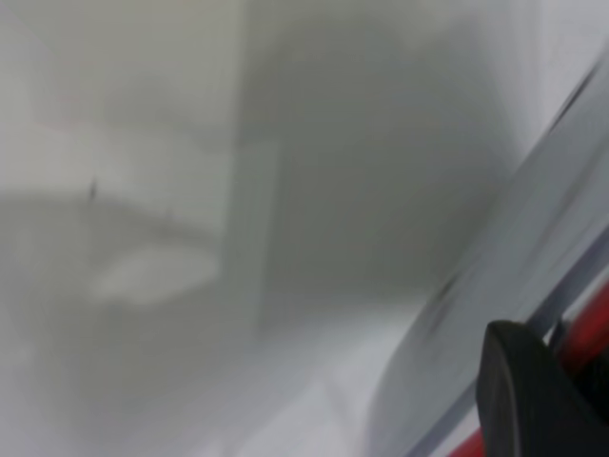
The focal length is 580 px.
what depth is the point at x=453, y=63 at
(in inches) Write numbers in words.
eleven inches
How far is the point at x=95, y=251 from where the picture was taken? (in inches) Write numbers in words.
nine inches
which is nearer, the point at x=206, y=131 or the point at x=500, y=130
the point at x=206, y=131
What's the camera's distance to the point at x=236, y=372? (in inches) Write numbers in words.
ten inches
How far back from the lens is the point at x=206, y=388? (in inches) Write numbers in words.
nine inches
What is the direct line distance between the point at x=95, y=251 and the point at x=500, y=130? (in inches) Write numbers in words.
eight inches
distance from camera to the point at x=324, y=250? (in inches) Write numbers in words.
ten inches
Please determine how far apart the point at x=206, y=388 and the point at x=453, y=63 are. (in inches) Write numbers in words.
seven inches
